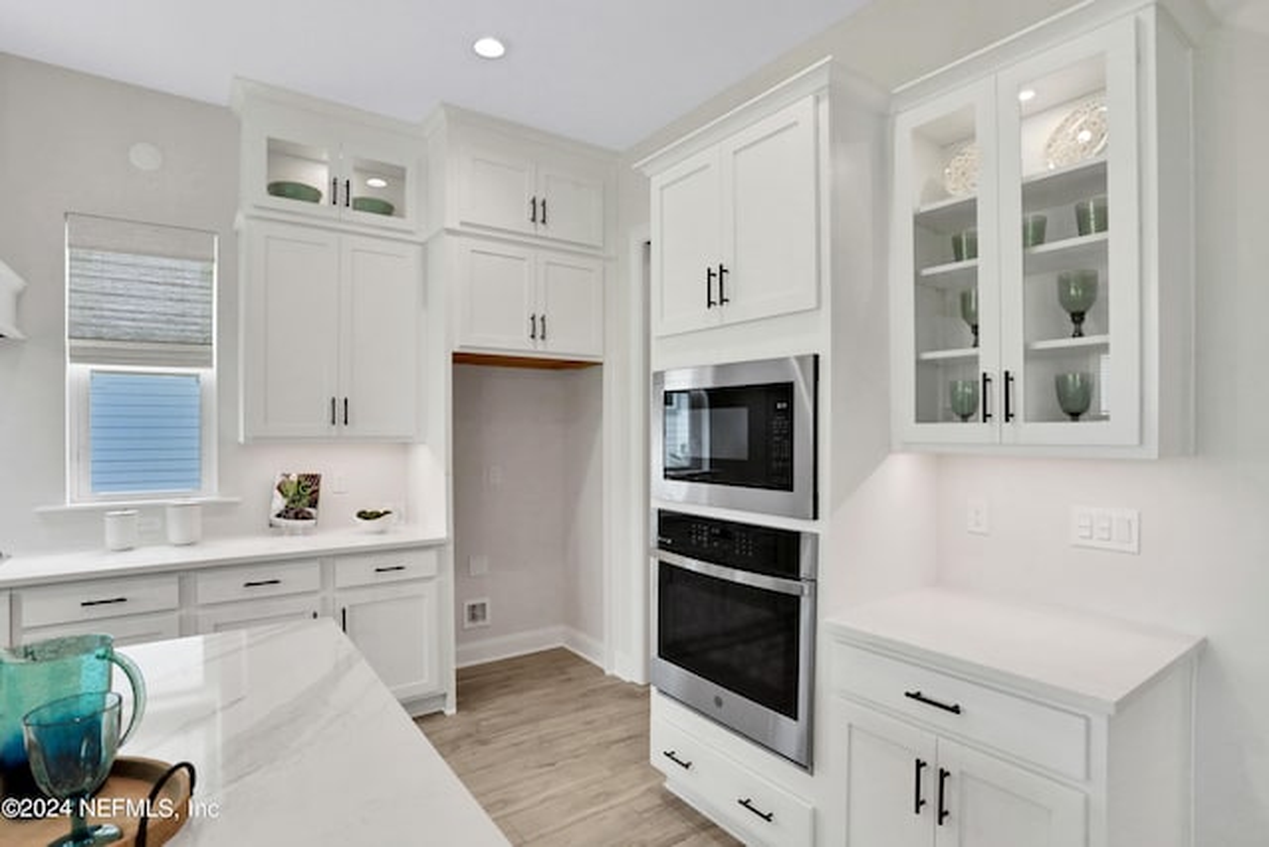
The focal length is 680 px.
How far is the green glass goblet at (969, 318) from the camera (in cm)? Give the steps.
Edges: (968, 288), (972, 346)
Real size ≈ 17.2 cm
Apparent size = √((972 − 968)² + (346 − 288)²) = 58 px
Depth = focal length × real size ÷ apparent size = 680 × 17.2 ÷ 58 = 201.7 cm
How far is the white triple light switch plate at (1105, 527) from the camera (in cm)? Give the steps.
Edges: (1071, 527), (1139, 532)
Real size ≈ 19.5 cm
Apparent size = √((1139 − 1071)² + (532 − 527)²) = 68 px
Depth = focal length × real size ÷ apparent size = 680 × 19.5 ÷ 68 = 195.0 cm
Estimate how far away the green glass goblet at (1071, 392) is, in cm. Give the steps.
Edges: (1073, 370), (1073, 421)
Real size ≈ 13.1 cm
Apparent size = 421 − 370 = 51 px
Depth = focal length × real size ÷ apparent size = 680 × 13.1 ÷ 51 = 174.7 cm
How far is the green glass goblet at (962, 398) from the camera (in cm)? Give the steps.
Edges: (964, 379), (964, 422)
Real size ≈ 12.7 cm
Apparent size = 422 − 379 = 43 px
Depth = focal length × real size ÷ apparent size = 680 × 12.7 ÷ 43 = 200.8 cm
